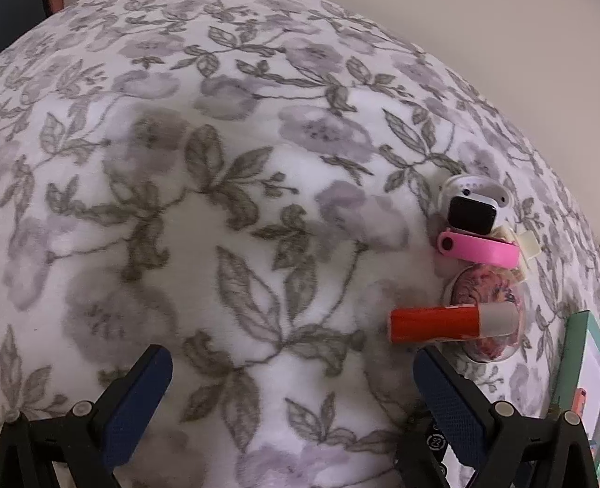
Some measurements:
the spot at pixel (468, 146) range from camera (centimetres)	24.1
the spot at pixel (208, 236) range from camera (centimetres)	15.4
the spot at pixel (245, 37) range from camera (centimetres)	23.8
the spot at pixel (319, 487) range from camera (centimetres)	11.5
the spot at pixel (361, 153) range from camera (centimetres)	20.3
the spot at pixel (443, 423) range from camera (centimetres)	7.5
